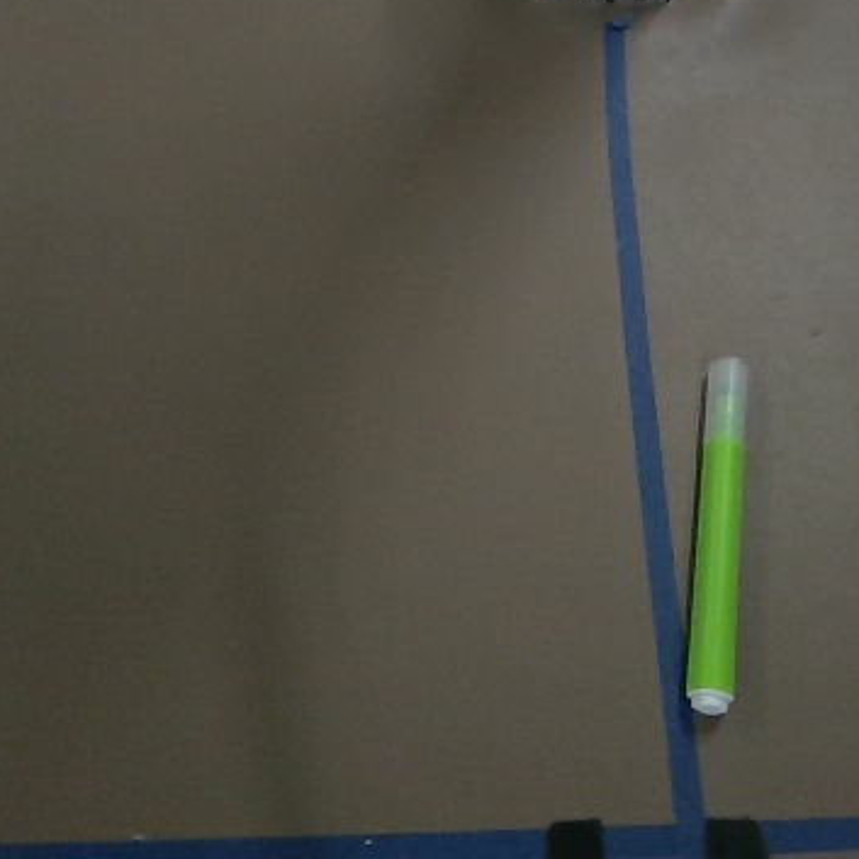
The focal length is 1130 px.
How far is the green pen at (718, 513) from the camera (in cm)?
42.0
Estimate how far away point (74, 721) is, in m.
0.36
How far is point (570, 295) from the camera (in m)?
0.46
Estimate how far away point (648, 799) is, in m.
0.37
